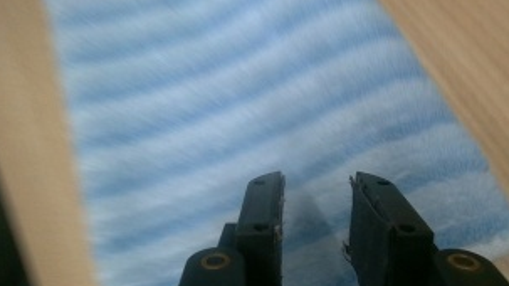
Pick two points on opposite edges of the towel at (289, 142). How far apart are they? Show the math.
True size ≈ 15.8 cm
Edges: (80, 184), (451, 111)
Apparent size = √((451 − 80)² + (184 − 111)²) = 378 px
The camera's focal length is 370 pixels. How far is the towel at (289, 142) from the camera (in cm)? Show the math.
Distance from the camera = focal length × true size / apparent size = 370 × 15.8 / 378 = 15.5 cm
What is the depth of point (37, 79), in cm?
17.0
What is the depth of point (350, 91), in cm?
15.3
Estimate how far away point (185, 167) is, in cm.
15.1
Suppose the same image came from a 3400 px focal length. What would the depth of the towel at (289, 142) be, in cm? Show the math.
Distance from the camera = focal length × true size / apparent size = 3400 × 15.8 / 378 = 142.1 cm
